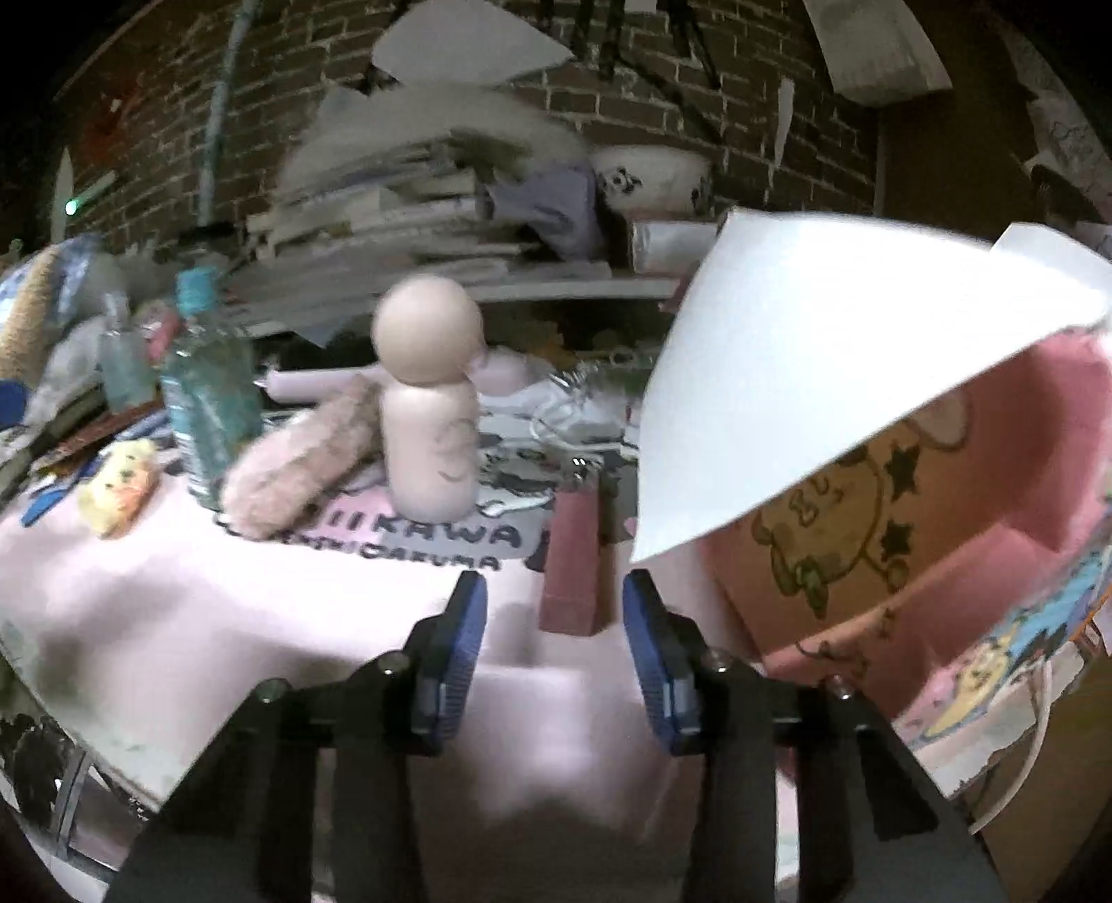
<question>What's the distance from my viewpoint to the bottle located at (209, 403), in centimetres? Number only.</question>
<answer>14.4</answer>
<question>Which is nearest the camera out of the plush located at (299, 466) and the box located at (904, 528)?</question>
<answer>box</answer>
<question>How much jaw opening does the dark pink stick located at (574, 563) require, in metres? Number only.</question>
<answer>0.019</answer>
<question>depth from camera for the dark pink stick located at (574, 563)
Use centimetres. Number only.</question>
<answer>14.0</answer>
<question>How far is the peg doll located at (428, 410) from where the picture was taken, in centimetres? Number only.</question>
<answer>15.2</answer>
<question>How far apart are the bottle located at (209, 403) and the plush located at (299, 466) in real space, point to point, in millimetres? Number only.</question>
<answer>64</answer>
